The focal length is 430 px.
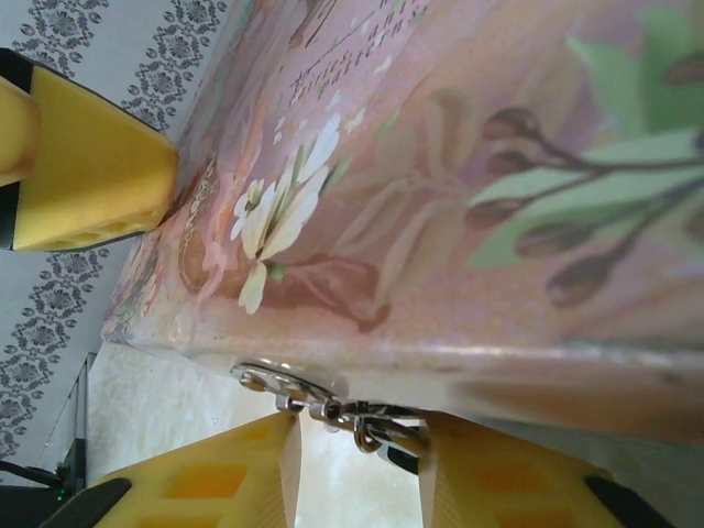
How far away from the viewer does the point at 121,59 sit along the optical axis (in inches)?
24.02

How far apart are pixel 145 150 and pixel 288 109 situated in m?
0.052

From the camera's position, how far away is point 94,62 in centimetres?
59.5

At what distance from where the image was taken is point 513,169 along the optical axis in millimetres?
36

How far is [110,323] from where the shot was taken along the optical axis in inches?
5.56

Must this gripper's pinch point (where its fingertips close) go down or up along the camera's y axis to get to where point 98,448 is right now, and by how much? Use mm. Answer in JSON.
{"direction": "down", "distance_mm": 144}

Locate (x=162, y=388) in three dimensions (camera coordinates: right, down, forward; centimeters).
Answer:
(-15.1, 9.6, 34.3)

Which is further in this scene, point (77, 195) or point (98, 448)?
point (98, 448)

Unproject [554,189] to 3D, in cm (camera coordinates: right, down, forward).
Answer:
(1.5, -0.6, 3.3)

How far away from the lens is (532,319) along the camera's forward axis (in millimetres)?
31

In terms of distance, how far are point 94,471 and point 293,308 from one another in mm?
464

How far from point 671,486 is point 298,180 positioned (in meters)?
0.093

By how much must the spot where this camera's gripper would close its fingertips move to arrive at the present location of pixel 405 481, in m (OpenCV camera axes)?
(0.016, 0.031, 0.041)

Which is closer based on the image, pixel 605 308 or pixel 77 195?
pixel 605 308

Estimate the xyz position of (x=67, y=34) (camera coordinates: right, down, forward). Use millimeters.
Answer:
(-382, -314, 575)

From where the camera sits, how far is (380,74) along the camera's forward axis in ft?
0.195

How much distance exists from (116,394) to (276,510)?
0.460 metres

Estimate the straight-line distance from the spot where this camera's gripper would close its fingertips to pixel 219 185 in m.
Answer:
0.064

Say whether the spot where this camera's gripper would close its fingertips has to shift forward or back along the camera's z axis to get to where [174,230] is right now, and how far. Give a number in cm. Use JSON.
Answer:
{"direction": "forward", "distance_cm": 2.5}

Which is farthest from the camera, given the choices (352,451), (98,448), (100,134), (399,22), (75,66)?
(75,66)

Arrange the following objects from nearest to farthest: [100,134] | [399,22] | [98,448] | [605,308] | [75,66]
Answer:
[605,308]
[399,22]
[100,134]
[98,448]
[75,66]

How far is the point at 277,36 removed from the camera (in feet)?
0.368

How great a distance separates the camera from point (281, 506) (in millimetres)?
70

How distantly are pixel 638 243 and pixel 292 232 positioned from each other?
46 mm

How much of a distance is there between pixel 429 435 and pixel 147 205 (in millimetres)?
93

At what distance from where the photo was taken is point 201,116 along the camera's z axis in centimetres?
15.6

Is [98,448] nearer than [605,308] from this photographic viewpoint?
No
